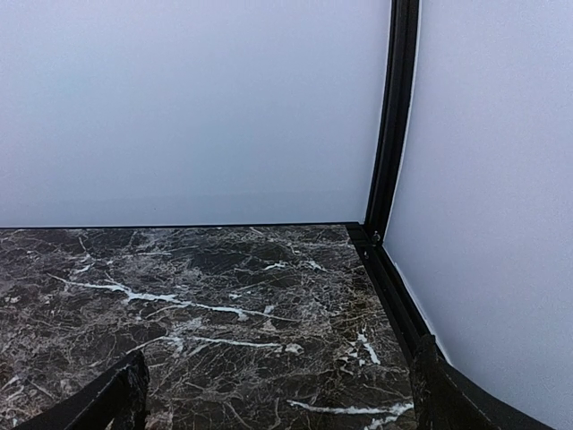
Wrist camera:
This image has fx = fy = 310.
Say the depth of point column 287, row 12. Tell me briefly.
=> Point column 287, row 12 is at a depth of 34.4 cm.
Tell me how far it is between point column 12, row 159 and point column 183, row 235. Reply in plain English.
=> Straight-line distance, point column 12, row 159 to point column 183, row 235: 34.9 cm.
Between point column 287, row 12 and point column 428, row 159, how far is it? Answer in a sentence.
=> The vector from point column 428, row 159 to point column 287, row 12 has a length of 26.6 cm.
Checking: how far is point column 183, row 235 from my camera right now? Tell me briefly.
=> Point column 183, row 235 is at a depth of 42.5 cm.
